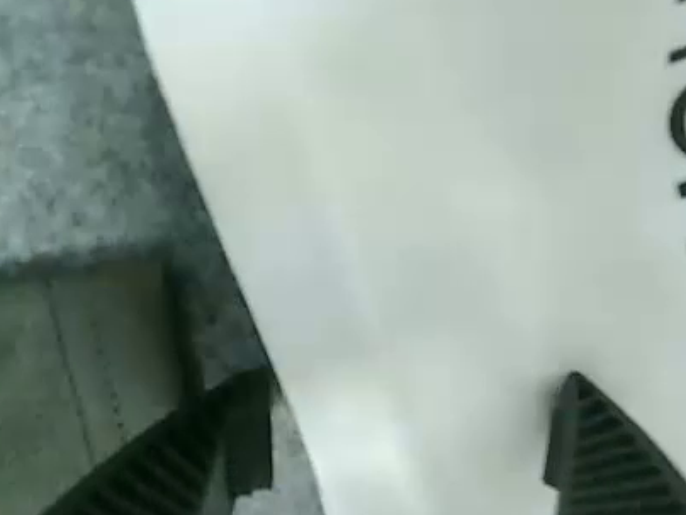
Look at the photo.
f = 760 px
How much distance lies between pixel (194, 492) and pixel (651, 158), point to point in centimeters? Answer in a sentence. As the crow flies, pixel (194, 492) to pixel (651, 158) is 7.9 cm.
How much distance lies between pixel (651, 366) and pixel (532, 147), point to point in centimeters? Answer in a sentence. As the crow flies, pixel (651, 366) to pixel (532, 147) is 4.0 cm.
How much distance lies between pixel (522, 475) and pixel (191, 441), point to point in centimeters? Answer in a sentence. As the crow flies, pixel (522, 475) to pixel (191, 441) is 5.6 cm.
